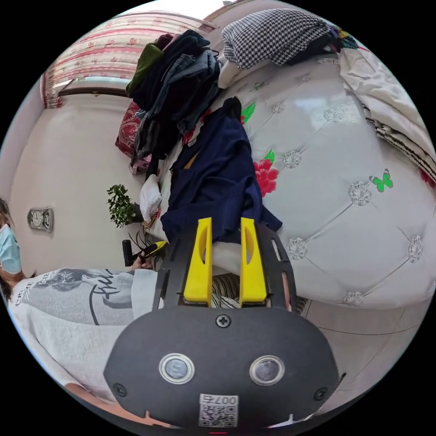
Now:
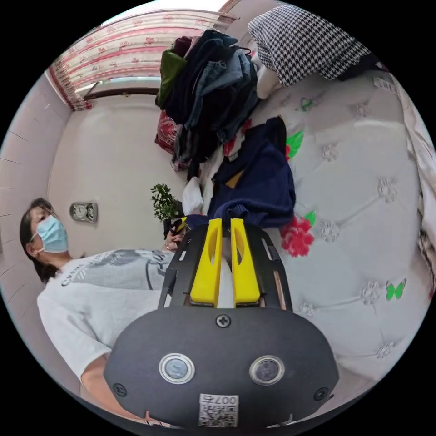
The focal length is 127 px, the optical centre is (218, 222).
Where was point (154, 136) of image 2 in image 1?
[115, 139]
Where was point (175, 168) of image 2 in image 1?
[134, 171]
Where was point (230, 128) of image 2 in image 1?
[190, 119]
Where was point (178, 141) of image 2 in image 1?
[139, 136]
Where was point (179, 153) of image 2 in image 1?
[139, 147]
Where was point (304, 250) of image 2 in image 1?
[270, 187]
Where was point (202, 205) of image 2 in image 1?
[161, 200]
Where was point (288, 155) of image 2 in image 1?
[243, 121]
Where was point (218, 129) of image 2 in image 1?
[178, 120]
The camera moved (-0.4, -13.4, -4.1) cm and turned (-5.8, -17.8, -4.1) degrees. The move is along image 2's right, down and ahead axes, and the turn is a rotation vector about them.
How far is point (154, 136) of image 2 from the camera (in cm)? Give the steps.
Same point in image 1: (115, 139)
Lens distortion: too large to triangulate
Depth by eye ≈ 157.8 cm
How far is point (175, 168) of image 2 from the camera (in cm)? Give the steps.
Same point in image 1: (134, 171)
Lens distortion: too large to triangulate
Depth by eye ≈ 165.6 cm
